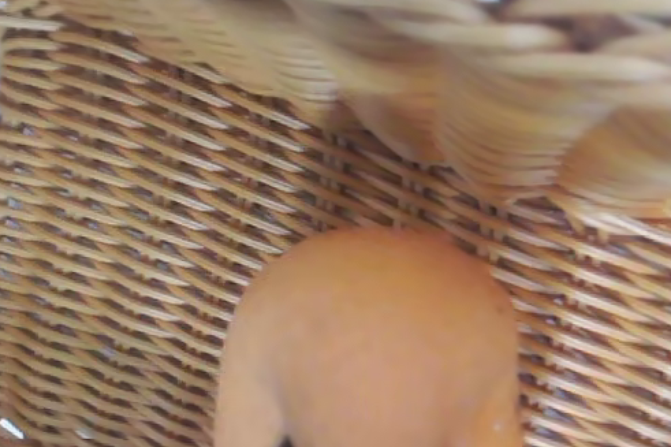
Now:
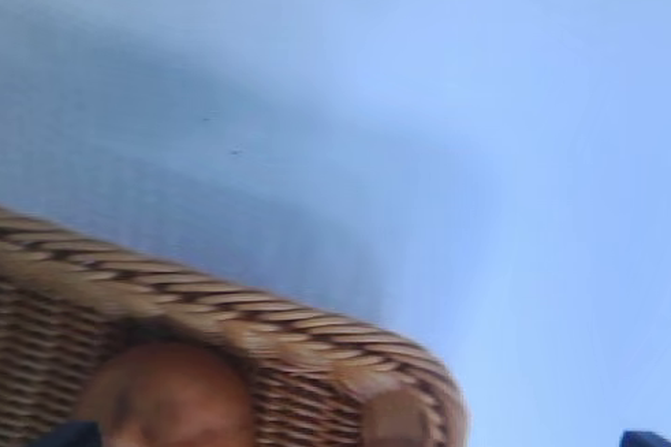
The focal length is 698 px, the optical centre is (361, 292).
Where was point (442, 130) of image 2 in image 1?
out of view
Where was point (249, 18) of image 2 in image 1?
out of view
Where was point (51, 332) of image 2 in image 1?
[211, 147]
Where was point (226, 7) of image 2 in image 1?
out of view
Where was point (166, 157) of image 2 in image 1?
out of view
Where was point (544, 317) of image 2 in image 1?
out of view
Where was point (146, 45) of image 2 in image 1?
out of view
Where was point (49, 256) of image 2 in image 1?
out of view
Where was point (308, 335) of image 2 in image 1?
out of view
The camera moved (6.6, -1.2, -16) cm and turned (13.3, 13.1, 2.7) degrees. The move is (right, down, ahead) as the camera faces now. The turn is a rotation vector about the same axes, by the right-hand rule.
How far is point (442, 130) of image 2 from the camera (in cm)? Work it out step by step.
Match in image 1: out of view, so can't triangulate
Depth ≈ 33.5 cm
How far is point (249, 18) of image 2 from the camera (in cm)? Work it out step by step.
Match in image 1: out of view, so can't triangulate
Depth ≈ 33.3 cm
